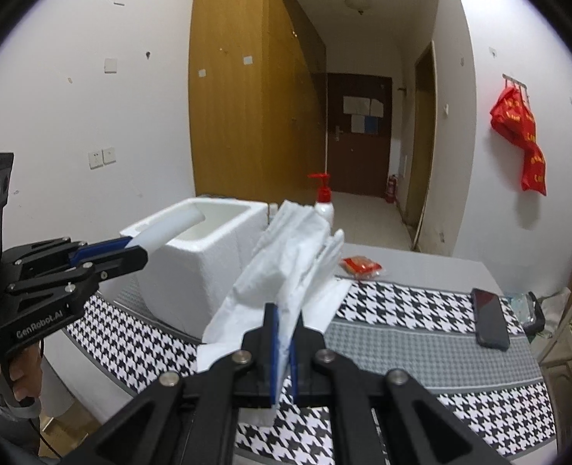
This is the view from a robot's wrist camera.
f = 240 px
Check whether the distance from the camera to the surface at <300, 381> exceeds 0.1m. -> No.
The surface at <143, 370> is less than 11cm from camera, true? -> No.
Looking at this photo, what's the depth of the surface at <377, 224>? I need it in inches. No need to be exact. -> The depth is 106in.
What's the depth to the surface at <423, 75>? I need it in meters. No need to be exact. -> Its depth is about 1.88m.
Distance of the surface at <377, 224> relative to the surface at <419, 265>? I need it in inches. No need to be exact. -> Just about 92in.
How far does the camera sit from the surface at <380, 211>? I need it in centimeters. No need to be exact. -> Close to 314cm.
